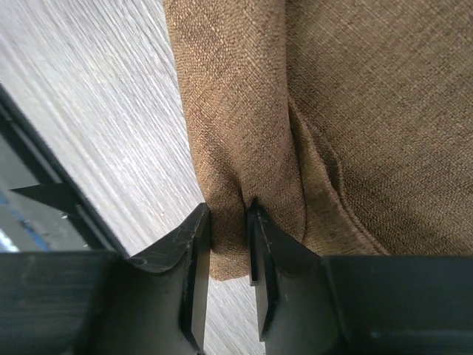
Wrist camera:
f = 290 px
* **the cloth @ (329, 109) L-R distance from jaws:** right 4.0 centimeters
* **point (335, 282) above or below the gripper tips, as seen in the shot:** below
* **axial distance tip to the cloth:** 1.6 centimeters
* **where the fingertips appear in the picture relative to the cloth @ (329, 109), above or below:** below
